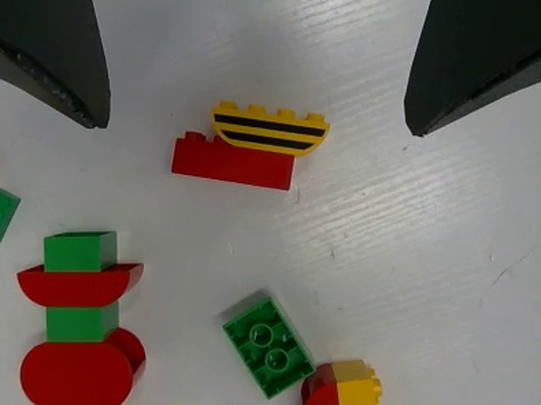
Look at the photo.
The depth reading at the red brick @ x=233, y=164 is 283 mm.
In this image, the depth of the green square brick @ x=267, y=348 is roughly 298 mm.
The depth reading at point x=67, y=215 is 315 mm.
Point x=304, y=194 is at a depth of 313 mm.
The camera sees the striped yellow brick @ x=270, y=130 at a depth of 281 mm.
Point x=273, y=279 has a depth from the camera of 315 mm.
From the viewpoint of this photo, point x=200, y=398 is 319 mm away.
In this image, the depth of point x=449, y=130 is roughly 311 mm.
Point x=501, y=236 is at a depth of 313 mm.
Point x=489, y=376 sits 317 mm from the camera.
